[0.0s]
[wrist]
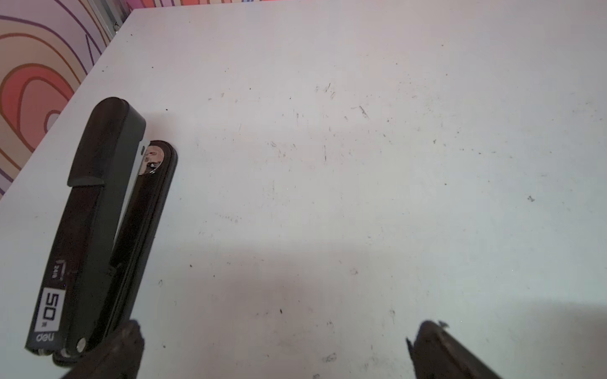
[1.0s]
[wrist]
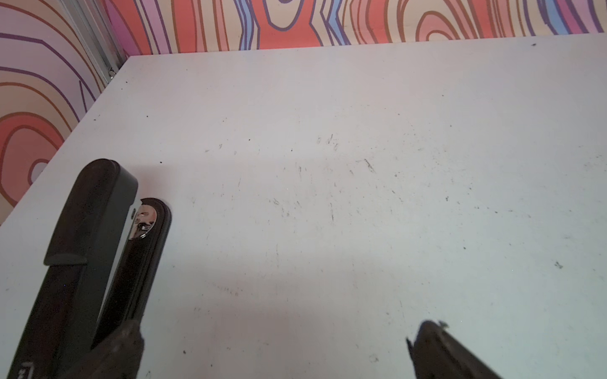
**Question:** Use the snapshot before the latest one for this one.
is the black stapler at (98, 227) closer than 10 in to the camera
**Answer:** Yes

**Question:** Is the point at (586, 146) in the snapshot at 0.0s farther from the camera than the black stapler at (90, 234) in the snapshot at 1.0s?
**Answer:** Yes

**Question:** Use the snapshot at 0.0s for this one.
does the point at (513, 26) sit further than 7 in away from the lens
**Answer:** Yes

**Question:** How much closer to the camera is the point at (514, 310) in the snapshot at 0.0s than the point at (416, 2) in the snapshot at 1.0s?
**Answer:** 8.1 in

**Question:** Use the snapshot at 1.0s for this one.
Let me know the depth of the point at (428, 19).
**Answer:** About 15.4 in

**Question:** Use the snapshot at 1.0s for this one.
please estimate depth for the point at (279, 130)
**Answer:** About 11.1 in

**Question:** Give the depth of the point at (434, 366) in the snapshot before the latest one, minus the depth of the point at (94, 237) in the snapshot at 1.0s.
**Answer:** -2.2 in

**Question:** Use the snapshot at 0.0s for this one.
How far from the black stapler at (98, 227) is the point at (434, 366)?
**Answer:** About 6.8 in

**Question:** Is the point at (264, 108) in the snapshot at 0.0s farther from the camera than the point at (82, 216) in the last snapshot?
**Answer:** Yes

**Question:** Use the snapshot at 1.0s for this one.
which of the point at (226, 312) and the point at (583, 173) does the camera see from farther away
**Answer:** The point at (583, 173)

